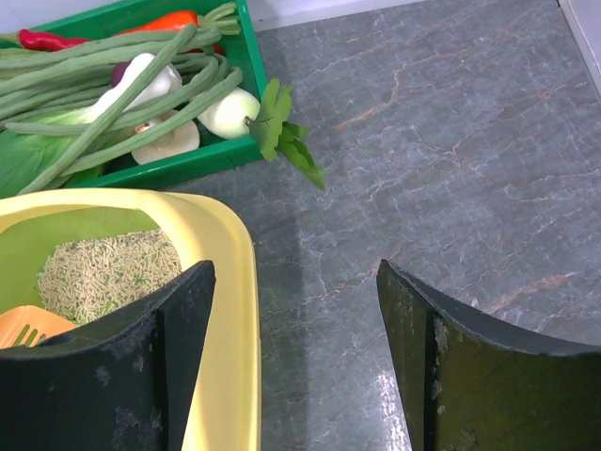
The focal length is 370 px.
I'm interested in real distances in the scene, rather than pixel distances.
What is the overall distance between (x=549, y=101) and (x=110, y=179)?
1.591 ft

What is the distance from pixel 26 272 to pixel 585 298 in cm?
56.4

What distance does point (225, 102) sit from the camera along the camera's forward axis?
365 millimetres

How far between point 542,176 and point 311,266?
261mm

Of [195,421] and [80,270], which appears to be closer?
[195,421]

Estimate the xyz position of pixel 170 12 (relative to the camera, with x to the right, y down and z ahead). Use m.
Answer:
(-0.166, -0.272, 0.465)

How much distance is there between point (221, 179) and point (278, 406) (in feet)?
0.820

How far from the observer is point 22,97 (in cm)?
40.9

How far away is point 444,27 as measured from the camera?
0.457 metres

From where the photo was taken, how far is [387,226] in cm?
38.9

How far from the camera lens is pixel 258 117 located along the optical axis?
35.7 cm

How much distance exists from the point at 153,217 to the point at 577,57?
0.493 meters

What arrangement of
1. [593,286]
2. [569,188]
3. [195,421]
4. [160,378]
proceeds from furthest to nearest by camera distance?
[569,188] > [593,286] > [195,421] > [160,378]

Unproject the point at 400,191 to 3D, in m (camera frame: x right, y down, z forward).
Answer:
(0.108, -0.037, 0.399)

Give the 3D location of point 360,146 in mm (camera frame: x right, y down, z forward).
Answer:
(69, -90, 420)

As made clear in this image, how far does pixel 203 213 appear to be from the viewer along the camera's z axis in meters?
0.294

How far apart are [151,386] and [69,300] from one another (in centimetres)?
38.1

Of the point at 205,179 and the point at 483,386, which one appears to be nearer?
the point at 483,386

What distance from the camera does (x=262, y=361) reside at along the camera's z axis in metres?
0.362

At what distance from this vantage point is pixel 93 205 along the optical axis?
0.279 metres

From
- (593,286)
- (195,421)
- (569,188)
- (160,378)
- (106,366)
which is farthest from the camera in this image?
(569,188)

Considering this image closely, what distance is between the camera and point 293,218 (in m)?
0.403
